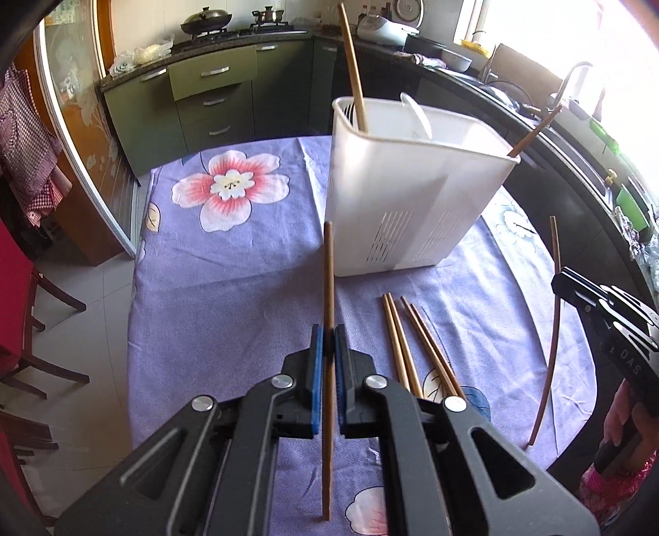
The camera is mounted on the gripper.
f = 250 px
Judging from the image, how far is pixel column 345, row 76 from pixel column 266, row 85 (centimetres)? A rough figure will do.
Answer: 51 centimetres
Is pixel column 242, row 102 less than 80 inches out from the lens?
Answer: yes
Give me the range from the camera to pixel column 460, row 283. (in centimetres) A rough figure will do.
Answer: 27 centimetres
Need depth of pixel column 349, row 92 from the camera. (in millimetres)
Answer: 1106 millimetres
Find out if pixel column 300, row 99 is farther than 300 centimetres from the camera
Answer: no
